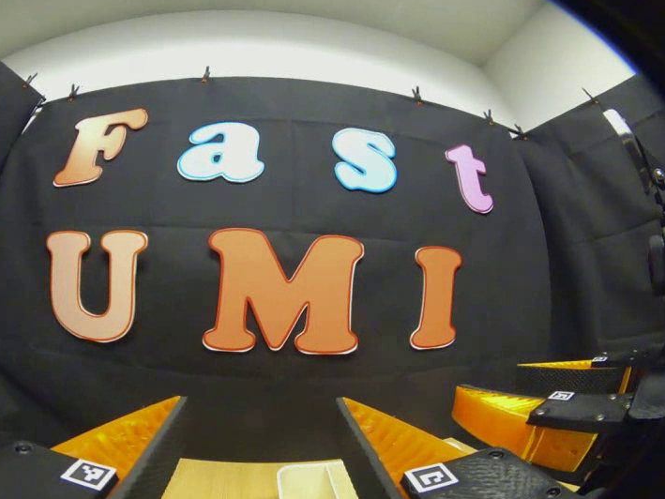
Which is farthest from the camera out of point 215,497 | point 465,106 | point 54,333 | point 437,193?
point 465,106

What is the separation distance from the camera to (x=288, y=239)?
751 millimetres

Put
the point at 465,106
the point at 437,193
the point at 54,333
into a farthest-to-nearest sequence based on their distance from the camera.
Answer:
the point at 465,106
the point at 437,193
the point at 54,333

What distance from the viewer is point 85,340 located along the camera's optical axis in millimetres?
546

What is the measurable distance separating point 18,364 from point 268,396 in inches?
30.96

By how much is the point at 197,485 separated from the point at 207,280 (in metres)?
0.602

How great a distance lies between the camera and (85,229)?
0.601 meters

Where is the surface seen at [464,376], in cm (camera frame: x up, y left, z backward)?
(-43.7, -45.5, -82.9)

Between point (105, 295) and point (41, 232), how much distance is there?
32.4cm

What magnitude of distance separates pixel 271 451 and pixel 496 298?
2.915 feet

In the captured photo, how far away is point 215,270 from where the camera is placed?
2.246 ft

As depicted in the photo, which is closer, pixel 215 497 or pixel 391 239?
pixel 215 497

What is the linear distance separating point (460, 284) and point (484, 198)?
39.3 cm

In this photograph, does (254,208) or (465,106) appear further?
(465,106)

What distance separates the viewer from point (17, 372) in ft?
1.432

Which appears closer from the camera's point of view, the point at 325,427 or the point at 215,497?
the point at 215,497

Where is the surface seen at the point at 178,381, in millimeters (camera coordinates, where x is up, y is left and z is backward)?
(-372, 367, -603)

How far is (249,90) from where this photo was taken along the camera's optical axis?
2.723ft

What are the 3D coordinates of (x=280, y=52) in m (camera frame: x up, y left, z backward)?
(0.867, 0.131, -0.913)

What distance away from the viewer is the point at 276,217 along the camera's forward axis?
757mm

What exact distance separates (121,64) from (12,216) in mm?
763

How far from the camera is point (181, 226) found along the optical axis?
0.682 m

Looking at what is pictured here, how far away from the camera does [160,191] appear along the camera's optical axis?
68.3 cm
